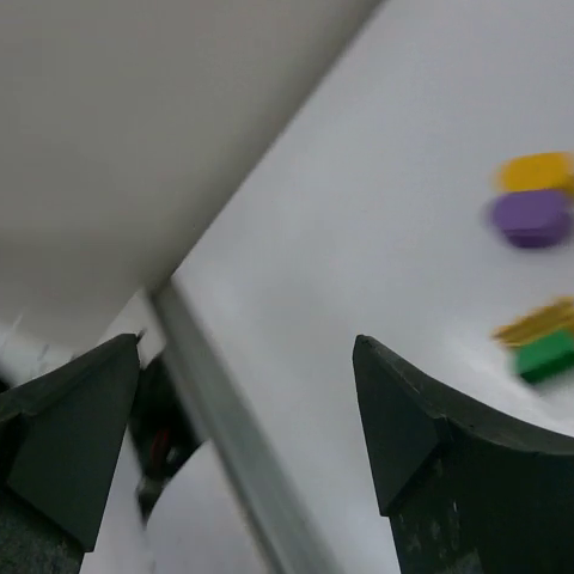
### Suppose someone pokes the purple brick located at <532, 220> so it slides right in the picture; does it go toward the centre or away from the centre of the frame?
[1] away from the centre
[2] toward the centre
[1]

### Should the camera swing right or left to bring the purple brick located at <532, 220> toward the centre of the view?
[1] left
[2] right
[2]

